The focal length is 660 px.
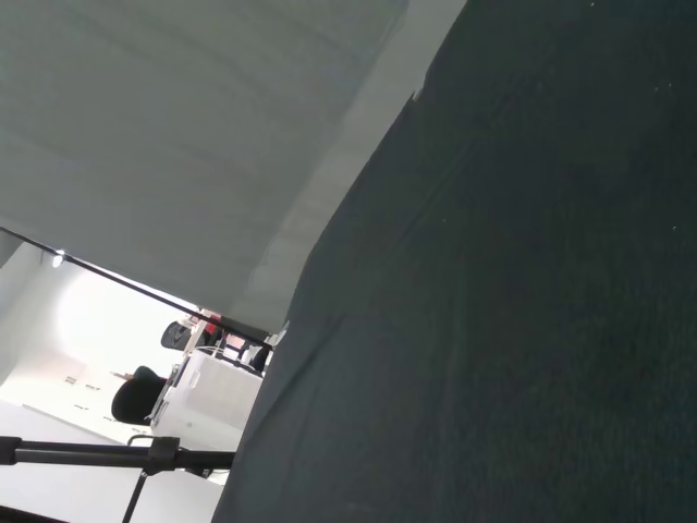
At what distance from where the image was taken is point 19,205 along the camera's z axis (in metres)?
2.347

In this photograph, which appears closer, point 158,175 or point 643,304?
point 643,304

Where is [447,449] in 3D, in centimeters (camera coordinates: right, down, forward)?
(3.7, 7.3, 26.1)

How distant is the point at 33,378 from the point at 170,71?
6.424m

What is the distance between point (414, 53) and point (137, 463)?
50.32 inches

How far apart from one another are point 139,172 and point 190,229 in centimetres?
27.5

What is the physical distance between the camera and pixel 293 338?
0.739 metres

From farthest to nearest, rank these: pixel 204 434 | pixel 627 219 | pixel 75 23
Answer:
pixel 204 434 > pixel 75 23 > pixel 627 219

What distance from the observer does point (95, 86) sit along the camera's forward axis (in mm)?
1921

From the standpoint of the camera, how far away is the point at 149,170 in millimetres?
2130

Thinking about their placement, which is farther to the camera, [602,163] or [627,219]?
[602,163]

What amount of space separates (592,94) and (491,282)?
9.2 cm

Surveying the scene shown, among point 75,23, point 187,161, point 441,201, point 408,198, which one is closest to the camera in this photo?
point 441,201

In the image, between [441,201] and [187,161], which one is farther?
[187,161]

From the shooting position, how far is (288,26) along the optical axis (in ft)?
5.585

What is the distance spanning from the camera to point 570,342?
21.4cm

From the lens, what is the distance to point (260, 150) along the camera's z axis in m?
2.006

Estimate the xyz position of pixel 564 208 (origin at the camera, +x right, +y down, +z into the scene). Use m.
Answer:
(0.083, -0.021, 0.262)

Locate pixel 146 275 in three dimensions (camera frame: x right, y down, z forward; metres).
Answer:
(-0.784, 0.048, 2.555)

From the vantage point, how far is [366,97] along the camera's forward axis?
1.822 m

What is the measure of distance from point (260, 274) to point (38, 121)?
0.881 m

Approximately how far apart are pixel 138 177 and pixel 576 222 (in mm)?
2082

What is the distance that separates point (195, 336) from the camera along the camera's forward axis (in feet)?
21.801
